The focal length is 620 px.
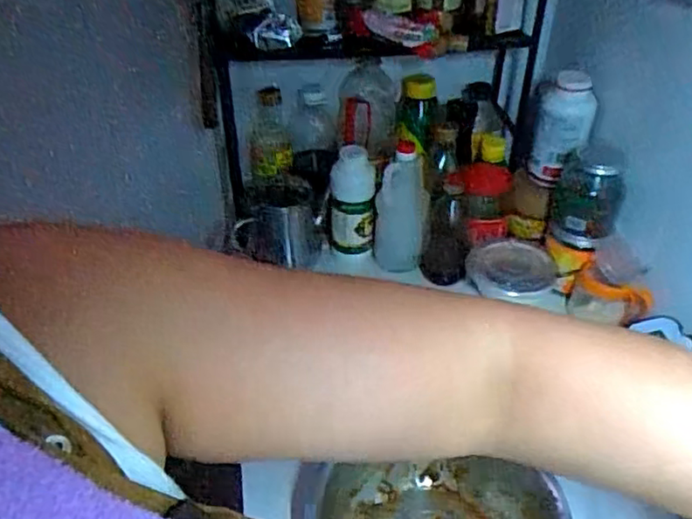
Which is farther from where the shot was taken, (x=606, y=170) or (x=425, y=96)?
(x=425, y=96)

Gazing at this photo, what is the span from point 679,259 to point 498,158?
0.320m

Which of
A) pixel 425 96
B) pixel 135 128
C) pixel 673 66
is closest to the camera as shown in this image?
pixel 673 66

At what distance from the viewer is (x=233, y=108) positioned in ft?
3.177

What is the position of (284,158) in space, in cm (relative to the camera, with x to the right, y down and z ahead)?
(-10.2, -16.7, 102.8)

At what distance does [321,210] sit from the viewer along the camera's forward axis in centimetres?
102.2

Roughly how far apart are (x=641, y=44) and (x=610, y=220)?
0.803 ft

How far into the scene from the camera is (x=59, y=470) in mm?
200

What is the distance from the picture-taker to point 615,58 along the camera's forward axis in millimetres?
892

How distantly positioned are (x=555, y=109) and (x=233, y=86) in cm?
49.4

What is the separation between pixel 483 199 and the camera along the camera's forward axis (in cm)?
104.5

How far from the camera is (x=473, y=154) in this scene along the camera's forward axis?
1060 millimetres

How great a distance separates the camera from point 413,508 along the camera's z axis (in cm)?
70.6

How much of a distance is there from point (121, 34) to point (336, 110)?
0.355 metres

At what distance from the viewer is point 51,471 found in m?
0.197

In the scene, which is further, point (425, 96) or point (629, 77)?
point (425, 96)

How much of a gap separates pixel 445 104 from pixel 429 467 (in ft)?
1.987

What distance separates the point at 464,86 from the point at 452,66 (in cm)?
6.1

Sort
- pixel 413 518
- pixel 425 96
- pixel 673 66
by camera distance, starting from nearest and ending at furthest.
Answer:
pixel 413 518
pixel 673 66
pixel 425 96

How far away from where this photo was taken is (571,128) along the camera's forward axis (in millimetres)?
944

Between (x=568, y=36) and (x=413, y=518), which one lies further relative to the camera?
(x=568, y=36)

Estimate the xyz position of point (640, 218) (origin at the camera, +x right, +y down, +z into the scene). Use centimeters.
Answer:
(42.3, -5.8, 88.9)

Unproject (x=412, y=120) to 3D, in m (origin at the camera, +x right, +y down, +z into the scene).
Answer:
(0.117, -0.245, 1.089)
